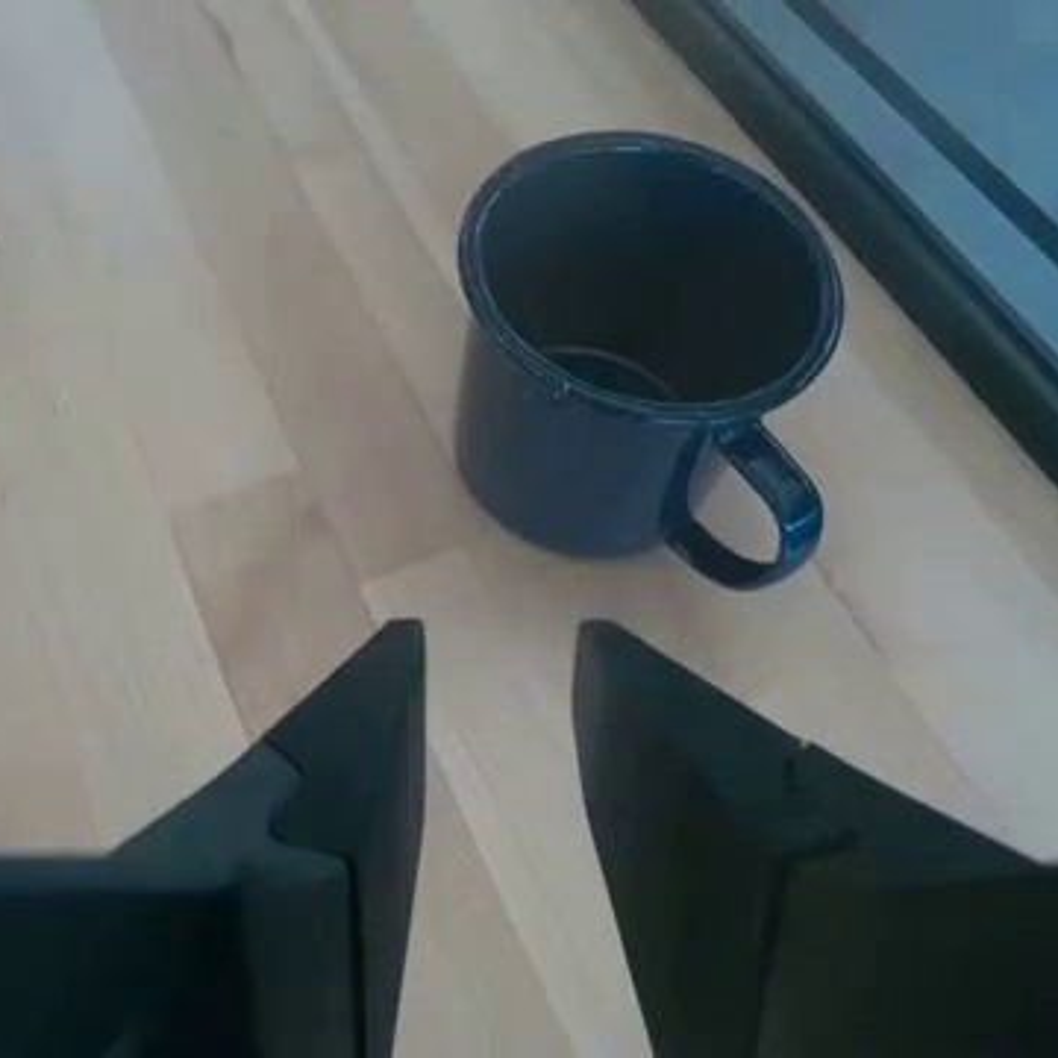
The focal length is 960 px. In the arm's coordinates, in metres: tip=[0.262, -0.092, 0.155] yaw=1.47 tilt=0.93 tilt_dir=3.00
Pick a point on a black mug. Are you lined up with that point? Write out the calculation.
Black mug: pixel (645, 263)
Going straight down, the gripper lands at: (414, 946)
Error right in the image: about 0.070 m
Error up in the image: about 0.193 m
Image right, in the arm's axes = (cos(yaw), sin(yaw)) = (cos(1.47), sin(1.47)) = (0.101, 0.995)
Image up, in the arm's axes = (-sin(yaw), cos(yaw)) = (-0.995, 0.101)
Move = error right * image right + error up * image up = 0.070 * (0.101, 0.995) + 0.193 * (-0.995, 0.101) = (-0.185, 0.089) m
Goal = tip + move = (0.262, -0.092) + (-0.185, 0.089) = (0.077, -0.003) m
Distance to move = sqrt((-0.185)^2 + 0.089^2) = 0.205 m
Lined up (within 0.02 m)? 0.205 >= 0.02, so no
